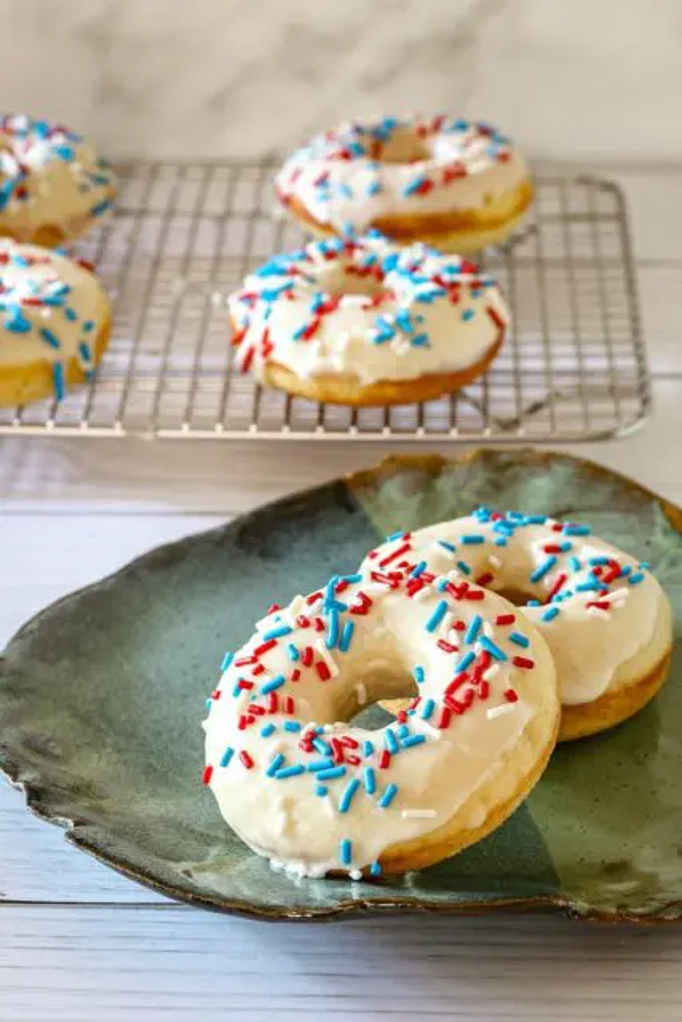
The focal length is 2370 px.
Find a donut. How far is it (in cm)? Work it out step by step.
Location: (398, 764)
Opposite edges: (216, 796), (548, 652)
Size in pixels = √((548 − 216)² + (796 − 652)²) = 362 px
Physical size ≈ 7.8 cm
Depth = focal length × physical size ÷ size in pixels = 2370 × 7.8 ÷ 362 = 51.1 cm
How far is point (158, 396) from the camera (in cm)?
67.8
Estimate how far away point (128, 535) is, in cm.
64.0
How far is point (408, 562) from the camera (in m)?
0.550
